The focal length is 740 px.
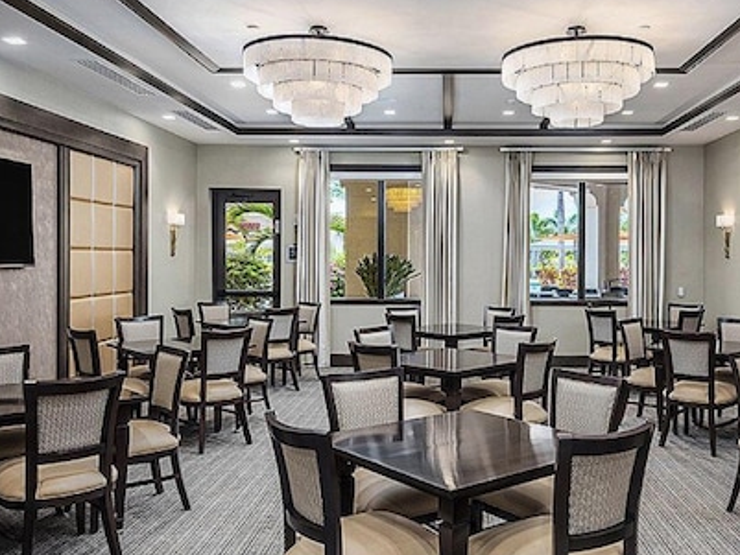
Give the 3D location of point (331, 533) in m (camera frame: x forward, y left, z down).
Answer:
(2.55, 0.13, 0.88)

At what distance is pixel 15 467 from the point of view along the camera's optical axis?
3.88m

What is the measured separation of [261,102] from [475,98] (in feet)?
7.45

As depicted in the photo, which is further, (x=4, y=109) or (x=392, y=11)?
(x=4, y=109)

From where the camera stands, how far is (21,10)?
4.77 metres

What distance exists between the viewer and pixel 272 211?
1046 centimetres

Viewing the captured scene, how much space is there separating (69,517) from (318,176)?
20.9 ft

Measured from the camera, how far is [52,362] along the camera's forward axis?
6.90m

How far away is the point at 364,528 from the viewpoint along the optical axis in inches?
113

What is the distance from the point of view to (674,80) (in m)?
6.55

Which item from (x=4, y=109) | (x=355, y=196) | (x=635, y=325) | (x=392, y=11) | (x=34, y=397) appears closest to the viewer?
(x=34, y=397)

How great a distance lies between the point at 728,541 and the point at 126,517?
139 inches

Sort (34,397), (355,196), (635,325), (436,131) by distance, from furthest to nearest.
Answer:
(355,196) → (436,131) → (635,325) → (34,397)

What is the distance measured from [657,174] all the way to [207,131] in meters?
5.90

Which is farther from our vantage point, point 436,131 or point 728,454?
point 436,131

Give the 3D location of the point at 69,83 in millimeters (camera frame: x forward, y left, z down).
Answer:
(6873, 2659, -1726)

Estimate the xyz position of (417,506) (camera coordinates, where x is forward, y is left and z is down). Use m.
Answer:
(3.21, -0.21, 1.00)

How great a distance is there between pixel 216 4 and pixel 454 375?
290cm

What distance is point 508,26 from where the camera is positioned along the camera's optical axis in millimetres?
5164

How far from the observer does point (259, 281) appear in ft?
34.5

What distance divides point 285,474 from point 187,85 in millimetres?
5325

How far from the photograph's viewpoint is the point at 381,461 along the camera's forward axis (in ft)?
9.38

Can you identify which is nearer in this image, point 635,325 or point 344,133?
point 635,325
